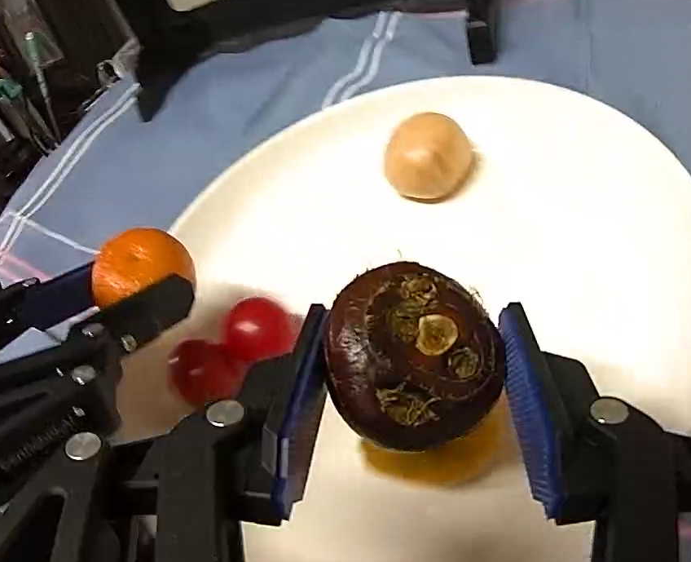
Which one is closer up, the spot at (323, 112) or the spot at (651, 237)?
Answer: the spot at (651, 237)
Checking: how far is the spot at (651, 237) from the spot at (128, 353)? In metres, please.
Answer: 0.191 m
What is the direct line distance between the spot at (402, 6) and the spot at (337, 89)? In metres, please.
Answer: 0.121 m
depth of the spot at (337, 89)
In metres, please.
Answer: 0.334 m
From the camera, how far is the spot at (402, 6)? In metres, please.
Answer: 0.379 m
What's the depth of the spot at (128, 353) in this frame? In metres, please.
Answer: 0.157 m
Can you tell me whether the spot at (450, 142) or the spot at (655, 452) is closer to the camera?
Answer: the spot at (655, 452)
Distance from the spot at (323, 112) to the spot at (655, 452)? In metres, please.
Answer: 0.250 m
